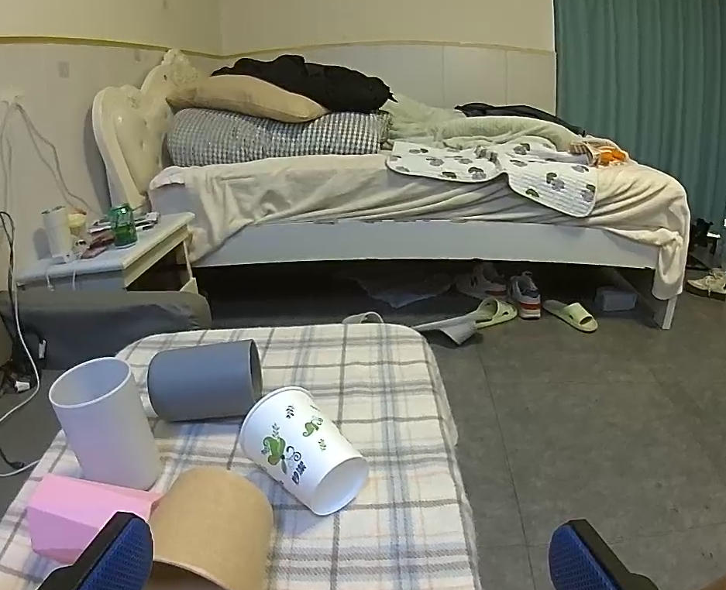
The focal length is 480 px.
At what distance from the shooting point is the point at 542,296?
1803mm

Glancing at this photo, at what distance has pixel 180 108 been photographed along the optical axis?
181.0 centimetres

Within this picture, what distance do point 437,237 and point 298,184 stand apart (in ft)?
1.593

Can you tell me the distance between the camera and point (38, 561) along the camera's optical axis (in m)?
0.260

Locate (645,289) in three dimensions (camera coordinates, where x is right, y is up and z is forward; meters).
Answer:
(1.152, 0.065, 1.719)

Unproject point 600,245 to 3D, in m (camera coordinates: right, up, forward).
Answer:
(0.817, 0.201, 1.517)

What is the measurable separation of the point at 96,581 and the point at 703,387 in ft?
5.568

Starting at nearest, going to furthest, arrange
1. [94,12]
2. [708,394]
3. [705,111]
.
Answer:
[708,394], [94,12], [705,111]

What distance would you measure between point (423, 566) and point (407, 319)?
145.9cm

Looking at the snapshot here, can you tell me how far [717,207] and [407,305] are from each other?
2.809 m

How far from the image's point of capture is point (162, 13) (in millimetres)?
1901

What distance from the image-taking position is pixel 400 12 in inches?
101.40

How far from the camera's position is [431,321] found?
1701mm

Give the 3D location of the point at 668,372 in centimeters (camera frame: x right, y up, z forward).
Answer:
(102.9, -21.7, 136.0)

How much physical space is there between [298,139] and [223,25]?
1.659 m

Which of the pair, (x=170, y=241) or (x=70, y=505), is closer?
(x=70, y=505)

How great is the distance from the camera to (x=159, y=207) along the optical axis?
1.566 metres

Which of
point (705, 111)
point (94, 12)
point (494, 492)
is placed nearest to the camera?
point (494, 492)

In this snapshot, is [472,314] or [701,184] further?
[701,184]

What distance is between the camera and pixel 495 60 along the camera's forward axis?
2.653 metres

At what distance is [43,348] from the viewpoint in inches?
35.77

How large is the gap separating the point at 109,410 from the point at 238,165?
4.722 ft

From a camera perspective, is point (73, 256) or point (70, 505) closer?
point (70, 505)
